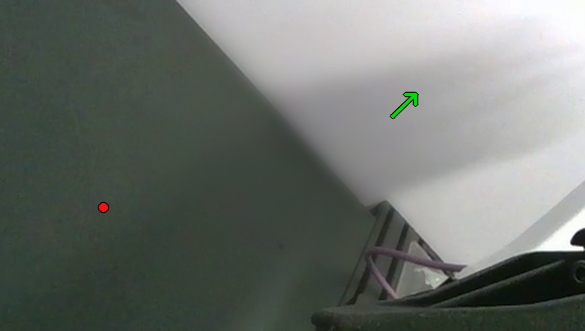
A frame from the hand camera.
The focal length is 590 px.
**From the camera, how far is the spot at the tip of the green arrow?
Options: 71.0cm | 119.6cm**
71.0cm

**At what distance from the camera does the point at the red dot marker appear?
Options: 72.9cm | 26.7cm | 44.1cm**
44.1cm

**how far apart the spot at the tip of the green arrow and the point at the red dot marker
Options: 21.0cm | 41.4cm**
41.4cm

